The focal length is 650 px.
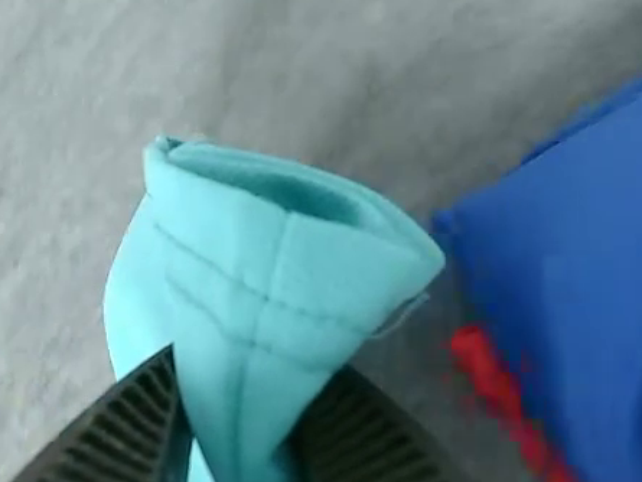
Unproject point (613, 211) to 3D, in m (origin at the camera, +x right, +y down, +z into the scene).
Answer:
(0.076, -0.008, 0.177)

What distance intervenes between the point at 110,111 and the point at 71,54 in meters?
0.04

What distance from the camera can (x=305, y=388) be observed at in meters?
0.11

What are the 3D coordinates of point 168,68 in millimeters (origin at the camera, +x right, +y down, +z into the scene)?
(-66, -74, 280)

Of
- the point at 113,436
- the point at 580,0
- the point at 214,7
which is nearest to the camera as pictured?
the point at 113,436

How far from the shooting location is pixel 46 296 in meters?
0.29

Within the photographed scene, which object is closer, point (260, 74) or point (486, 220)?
point (486, 220)

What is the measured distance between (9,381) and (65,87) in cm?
13.8

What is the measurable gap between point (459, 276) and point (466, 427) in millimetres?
54

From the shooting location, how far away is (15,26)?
0.31 metres

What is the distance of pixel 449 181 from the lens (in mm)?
240

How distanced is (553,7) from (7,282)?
25.5 cm

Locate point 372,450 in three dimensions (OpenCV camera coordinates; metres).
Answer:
(0.008, 0.031, 0.098)

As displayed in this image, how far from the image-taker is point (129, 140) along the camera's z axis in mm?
281

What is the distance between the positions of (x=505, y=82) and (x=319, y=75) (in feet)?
0.23

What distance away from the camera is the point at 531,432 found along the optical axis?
0.710 feet

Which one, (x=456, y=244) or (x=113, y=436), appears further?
(x=456, y=244)

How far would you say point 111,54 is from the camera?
29.1 cm

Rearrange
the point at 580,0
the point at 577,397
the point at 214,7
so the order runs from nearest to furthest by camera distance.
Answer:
the point at 577,397, the point at 580,0, the point at 214,7

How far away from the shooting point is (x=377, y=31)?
0.825ft

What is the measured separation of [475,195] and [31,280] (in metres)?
0.21

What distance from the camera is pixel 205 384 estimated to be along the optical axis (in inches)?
4.49

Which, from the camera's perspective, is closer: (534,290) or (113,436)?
(113,436)
